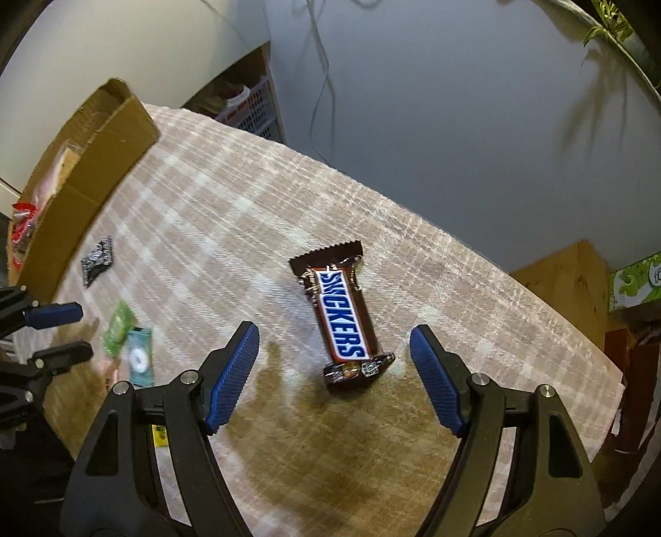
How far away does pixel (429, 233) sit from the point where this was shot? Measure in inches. 6.4 in.
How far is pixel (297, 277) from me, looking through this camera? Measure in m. 0.155 m.
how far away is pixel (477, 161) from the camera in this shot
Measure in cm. 48.8 cm.
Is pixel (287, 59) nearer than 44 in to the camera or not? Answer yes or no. Yes.
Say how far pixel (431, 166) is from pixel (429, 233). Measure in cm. 52.6 cm.
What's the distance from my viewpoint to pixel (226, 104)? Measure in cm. 52.4 cm.
